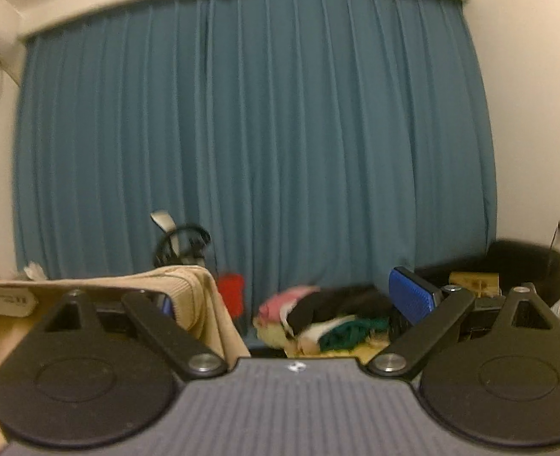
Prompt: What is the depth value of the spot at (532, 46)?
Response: The spot at (532, 46) appears at a camera distance of 3.6 ft.

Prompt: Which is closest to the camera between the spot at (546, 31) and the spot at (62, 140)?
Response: Of the spot at (546, 31) and the spot at (62, 140), the lower depth value goes to the spot at (546, 31).

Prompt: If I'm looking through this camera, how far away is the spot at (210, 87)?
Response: From the lens, the spot at (210, 87) is about 5.2 ft away.

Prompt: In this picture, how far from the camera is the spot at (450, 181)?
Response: Seen from the camera, the spot at (450, 181) lies at a depth of 5.6 ft.

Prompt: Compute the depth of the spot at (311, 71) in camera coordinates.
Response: The camera is separated from the spot at (311, 71) by 5.3 ft.

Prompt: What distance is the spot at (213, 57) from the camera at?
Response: In camera coordinates, the spot at (213, 57) has a depth of 5.2 ft.

